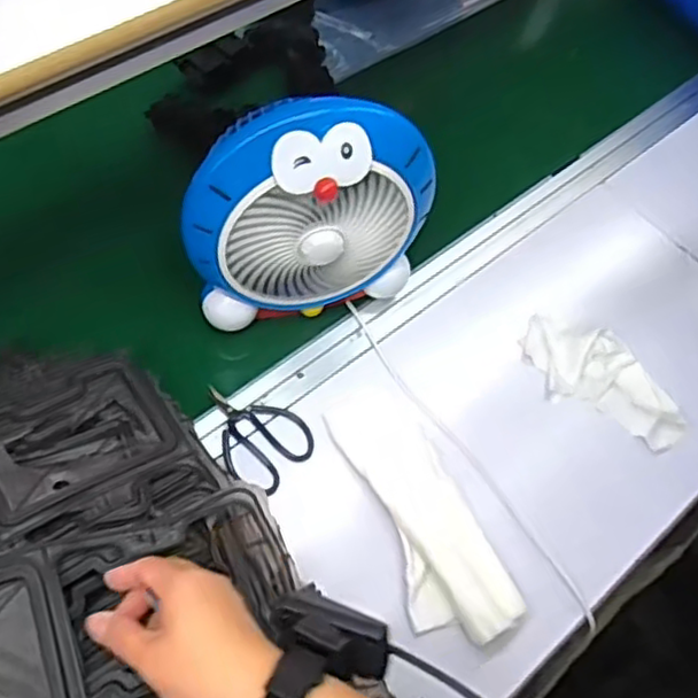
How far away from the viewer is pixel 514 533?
2.277 ft

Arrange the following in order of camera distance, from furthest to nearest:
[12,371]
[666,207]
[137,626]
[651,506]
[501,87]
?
[501,87]
[666,207]
[651,506]
[12,371]
[137,626]

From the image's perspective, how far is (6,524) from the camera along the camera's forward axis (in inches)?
21.38

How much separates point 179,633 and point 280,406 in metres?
0.297

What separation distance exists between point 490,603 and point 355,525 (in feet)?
0.409

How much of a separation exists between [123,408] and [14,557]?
0.496 feet

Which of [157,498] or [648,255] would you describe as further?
[648,255]

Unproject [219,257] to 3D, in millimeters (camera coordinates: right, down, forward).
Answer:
(-115, -82, 652)

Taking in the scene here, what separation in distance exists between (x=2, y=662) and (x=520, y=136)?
989 mm

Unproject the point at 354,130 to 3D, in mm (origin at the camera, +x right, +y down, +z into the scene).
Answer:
(4, -178, 594)

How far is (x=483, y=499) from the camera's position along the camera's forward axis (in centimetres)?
70.2

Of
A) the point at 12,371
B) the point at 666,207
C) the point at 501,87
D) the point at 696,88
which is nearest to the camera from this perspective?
the point at 12,371

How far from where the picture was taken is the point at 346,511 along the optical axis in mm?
687

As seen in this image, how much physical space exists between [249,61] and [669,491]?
0.661 metres

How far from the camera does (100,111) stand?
849 mm

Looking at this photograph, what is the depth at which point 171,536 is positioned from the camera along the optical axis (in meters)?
0.578

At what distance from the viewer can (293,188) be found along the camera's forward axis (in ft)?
1.984

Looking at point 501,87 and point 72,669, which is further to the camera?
point 501,87

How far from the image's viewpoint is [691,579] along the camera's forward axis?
44.45 inches

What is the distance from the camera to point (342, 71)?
3.117 feet

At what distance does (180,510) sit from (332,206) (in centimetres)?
28.1

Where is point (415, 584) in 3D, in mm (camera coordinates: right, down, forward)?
(52, 193, 657)

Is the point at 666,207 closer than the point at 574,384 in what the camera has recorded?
No
